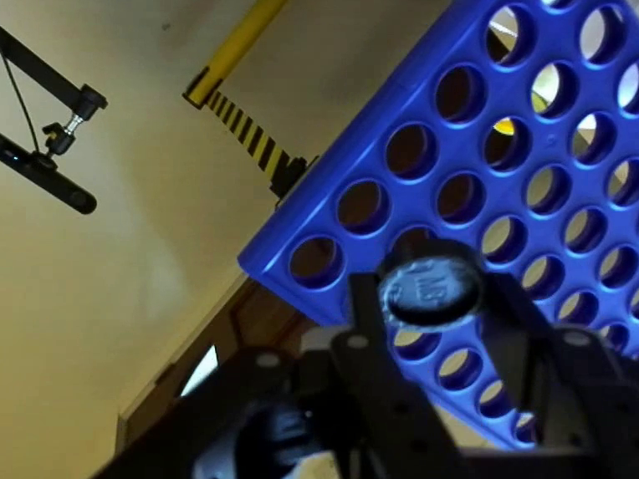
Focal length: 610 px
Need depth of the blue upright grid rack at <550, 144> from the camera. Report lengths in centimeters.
Somewhere near 27 centimeters.
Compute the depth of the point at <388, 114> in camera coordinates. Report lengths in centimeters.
Its depth is about 25 centimeters.
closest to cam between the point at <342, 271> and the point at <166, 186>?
That would be the point at <342, 271>.
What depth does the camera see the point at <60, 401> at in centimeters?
That's 207 centimeters.
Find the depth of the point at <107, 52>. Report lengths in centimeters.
The point at <107, 52> sits about 176 centimeters away.
